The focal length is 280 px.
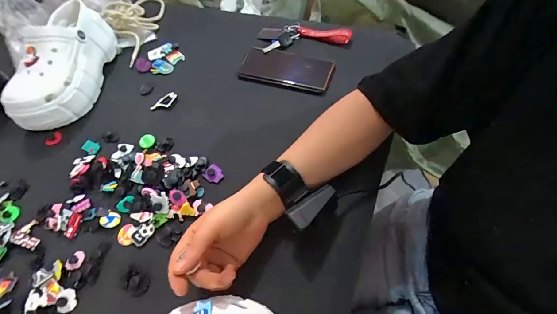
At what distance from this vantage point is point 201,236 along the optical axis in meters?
0.278

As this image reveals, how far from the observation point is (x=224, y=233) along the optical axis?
29.3cm

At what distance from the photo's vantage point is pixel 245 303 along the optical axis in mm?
274

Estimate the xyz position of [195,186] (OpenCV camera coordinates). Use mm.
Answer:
(-116, 41, 397)

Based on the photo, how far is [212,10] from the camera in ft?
2.119

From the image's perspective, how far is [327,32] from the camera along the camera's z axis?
20.19 inches

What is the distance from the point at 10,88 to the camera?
17.07 inches

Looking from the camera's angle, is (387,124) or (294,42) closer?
(387,124)

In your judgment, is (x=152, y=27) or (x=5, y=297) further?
(x=152, y=27)

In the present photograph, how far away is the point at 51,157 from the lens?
0.463 m

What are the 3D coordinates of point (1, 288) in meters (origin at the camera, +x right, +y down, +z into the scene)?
(-0.352, 0.167, 0.358)

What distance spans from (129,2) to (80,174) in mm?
434

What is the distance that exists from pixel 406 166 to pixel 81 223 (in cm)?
74.6

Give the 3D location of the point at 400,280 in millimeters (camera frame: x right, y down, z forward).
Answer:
(211, 214, 489)

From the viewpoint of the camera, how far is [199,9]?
2.124 ft

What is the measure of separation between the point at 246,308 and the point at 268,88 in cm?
34.2

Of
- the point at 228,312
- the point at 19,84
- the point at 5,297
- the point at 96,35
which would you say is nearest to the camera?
the point at 228,312

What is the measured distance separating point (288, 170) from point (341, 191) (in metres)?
0.078

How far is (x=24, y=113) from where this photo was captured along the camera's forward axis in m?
0.448

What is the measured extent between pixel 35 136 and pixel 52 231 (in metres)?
0.198

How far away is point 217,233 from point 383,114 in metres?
0.264

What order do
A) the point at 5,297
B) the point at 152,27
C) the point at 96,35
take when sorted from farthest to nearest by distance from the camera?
the point at 152,27, the point at 96,35, the point at 5,297

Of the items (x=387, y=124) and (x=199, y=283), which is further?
(x=387, y=124)
